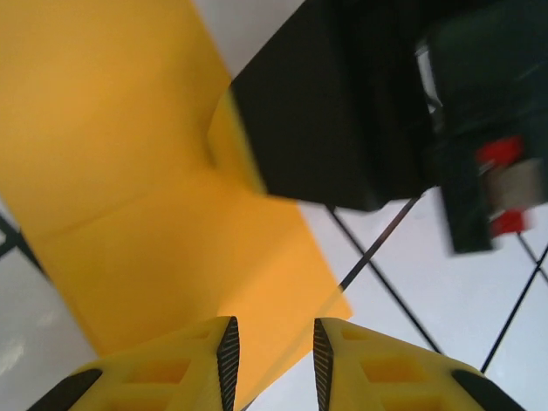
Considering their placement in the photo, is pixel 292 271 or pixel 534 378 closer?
pixel 292 271

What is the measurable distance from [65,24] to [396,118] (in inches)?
4.73

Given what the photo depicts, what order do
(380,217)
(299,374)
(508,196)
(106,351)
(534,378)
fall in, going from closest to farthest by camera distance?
(508,196), (106,351), (299,374), (380,217), (534,378)

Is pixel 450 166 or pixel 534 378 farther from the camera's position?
pixel 534 378

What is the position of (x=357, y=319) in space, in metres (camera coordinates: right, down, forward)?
(0.039, 0.053, 0.161)

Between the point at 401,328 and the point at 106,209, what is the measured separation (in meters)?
0.146

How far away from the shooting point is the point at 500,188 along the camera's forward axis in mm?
65

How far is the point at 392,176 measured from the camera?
9.5 centimetres

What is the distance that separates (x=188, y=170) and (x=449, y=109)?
9.9 cm

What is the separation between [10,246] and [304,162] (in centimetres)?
9.7

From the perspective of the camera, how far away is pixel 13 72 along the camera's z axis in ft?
0.377

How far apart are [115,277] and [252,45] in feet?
0.371

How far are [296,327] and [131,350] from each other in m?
0.089

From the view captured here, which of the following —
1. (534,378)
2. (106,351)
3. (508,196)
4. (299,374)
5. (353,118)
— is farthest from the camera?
(534,378)

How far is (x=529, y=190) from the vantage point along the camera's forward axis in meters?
0.063

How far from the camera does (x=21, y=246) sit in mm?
110

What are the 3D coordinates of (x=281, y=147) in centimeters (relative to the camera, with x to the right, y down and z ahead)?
(0.2, -1.7, 9.9)

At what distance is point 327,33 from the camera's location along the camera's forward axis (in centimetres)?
8.3

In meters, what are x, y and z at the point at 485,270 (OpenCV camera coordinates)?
(0.125, 0.038, 0.203)

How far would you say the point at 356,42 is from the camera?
8.7 centimetres

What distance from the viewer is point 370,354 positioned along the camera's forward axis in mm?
69

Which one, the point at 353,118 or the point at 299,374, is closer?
the point at 353,118

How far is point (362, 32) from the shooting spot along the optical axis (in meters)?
0.086
